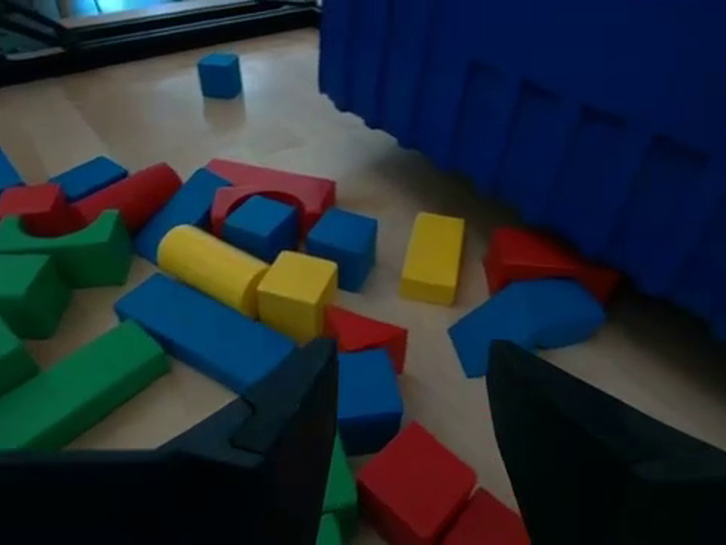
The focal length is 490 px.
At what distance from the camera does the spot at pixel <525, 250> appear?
The spot at pixel <525, 250> sits about 25.2 cm away.
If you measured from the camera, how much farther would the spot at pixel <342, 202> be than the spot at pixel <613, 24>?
Depth difference is 15.0 cm.
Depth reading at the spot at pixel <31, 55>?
I'd say 45.6 cm.
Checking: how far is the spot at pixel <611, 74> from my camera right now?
Around 19.2 cm.
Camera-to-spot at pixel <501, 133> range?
The camera is 24.2 cm from the spot at pixel <501, 133>.
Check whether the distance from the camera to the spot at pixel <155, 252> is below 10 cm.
no
